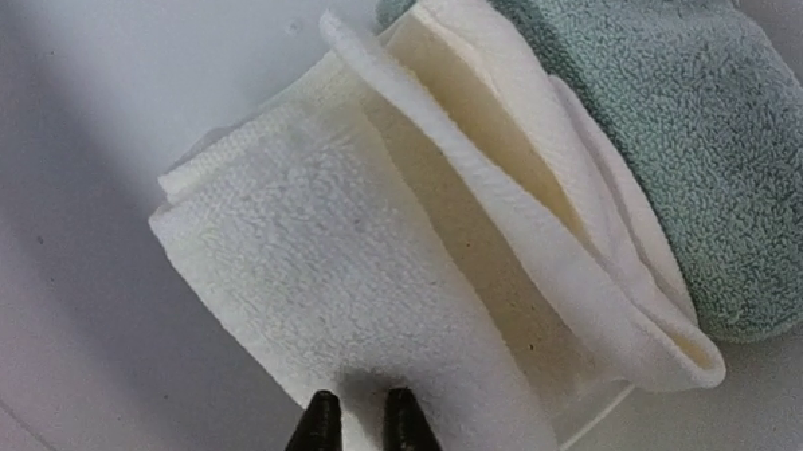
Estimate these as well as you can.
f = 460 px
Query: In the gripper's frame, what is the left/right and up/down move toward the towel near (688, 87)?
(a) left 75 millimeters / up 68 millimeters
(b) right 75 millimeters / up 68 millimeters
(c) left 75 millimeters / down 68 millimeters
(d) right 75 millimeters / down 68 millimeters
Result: (b) right 75 millimeters / up 68 millimeters
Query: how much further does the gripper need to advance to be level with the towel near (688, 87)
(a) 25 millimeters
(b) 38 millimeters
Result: (a) 25 millimeters
